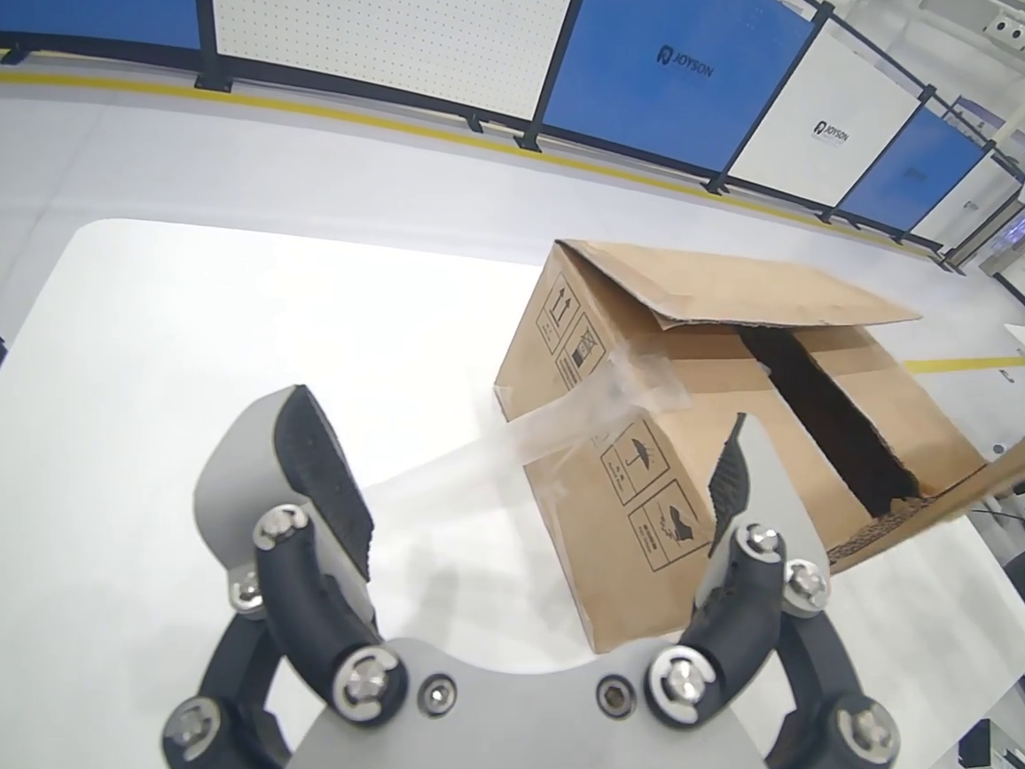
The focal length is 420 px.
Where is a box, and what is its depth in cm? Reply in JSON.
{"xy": [626, 499], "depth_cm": 23.7}
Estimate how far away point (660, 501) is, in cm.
21.2
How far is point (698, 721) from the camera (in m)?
0.06
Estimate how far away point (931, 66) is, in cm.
340.0
